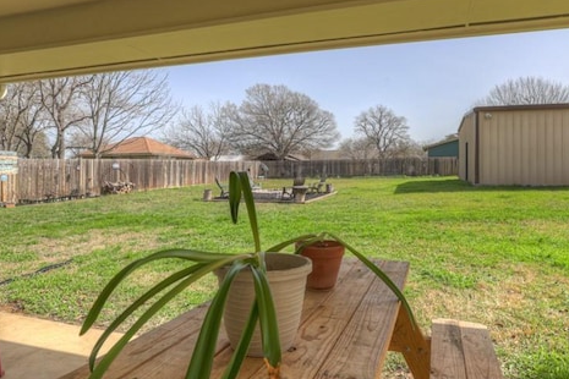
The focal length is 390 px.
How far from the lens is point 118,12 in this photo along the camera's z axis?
2580 millimetres

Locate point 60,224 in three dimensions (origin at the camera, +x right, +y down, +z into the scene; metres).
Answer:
(-4.15, 0.63, 7.65)

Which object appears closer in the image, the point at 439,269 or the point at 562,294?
the point at 562,294

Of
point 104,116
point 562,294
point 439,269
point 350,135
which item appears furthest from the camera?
point 350,135

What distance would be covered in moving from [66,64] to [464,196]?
28.1 ft

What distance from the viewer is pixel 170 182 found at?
16.0 m

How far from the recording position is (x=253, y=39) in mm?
2622

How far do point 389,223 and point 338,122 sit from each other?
29.0 m

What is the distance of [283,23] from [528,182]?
34.8 feet

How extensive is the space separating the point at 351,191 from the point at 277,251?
1194 cm

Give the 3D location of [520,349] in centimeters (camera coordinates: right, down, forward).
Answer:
(150, 101, 245)

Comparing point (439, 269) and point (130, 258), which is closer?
point (439, 269)

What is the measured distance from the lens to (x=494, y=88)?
2920 cm

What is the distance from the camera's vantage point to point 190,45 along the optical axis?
109 inches

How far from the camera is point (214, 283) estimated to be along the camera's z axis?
4.00 metres

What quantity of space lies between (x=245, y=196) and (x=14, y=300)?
12.4ft

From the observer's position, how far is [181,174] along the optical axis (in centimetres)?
1664

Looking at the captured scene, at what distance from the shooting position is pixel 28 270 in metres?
4.66

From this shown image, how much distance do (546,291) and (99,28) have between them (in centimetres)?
406

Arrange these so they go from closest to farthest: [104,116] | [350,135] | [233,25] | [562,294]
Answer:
[233,25], [562,294], [104,116], [350,135]

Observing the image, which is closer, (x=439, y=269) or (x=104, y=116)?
(x=439, y=269)

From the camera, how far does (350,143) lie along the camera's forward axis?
34.8 meters

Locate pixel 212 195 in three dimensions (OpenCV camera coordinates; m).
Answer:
(-2.24, 0.15, 12.56)
